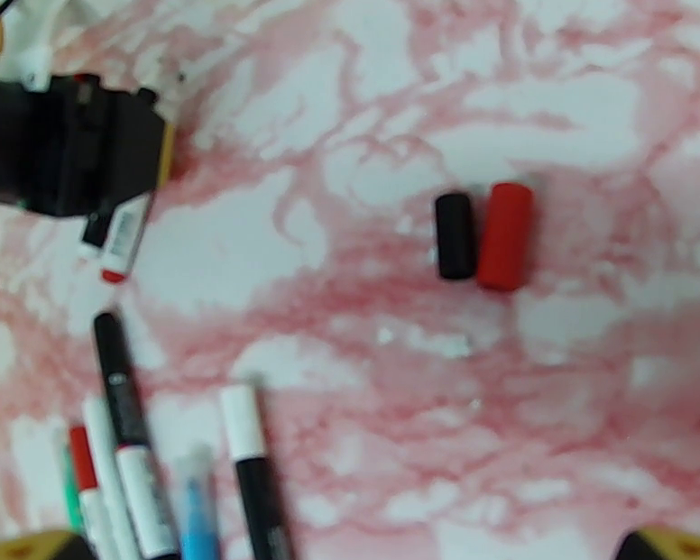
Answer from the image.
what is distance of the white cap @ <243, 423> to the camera 24.3 cm
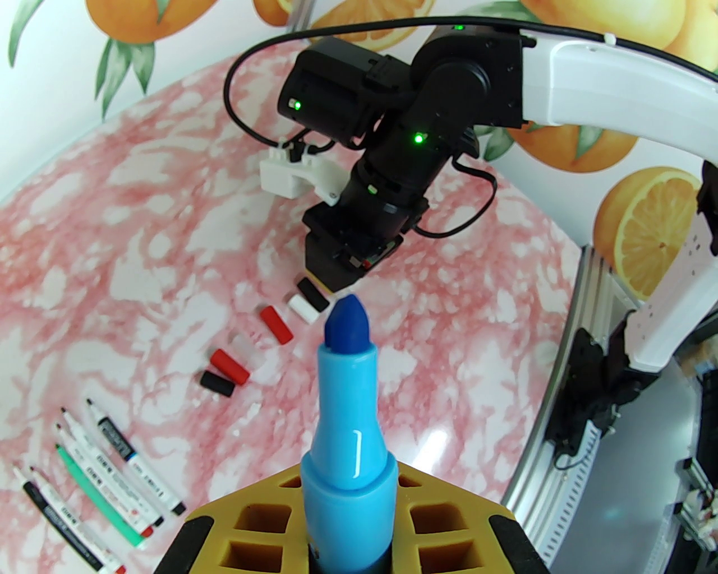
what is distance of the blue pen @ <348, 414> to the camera 4.7 cm
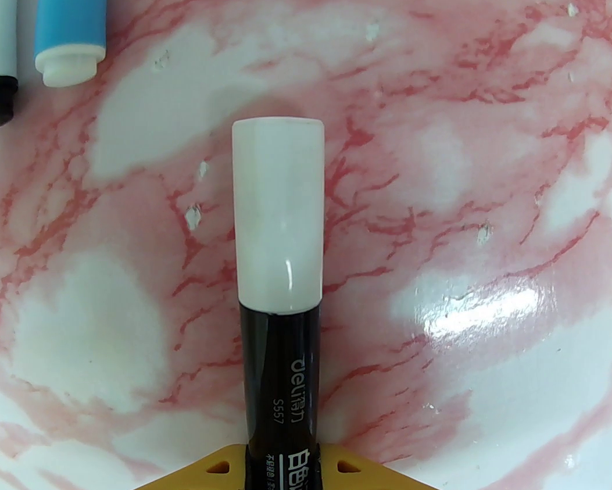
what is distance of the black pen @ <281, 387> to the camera 6.6 cm
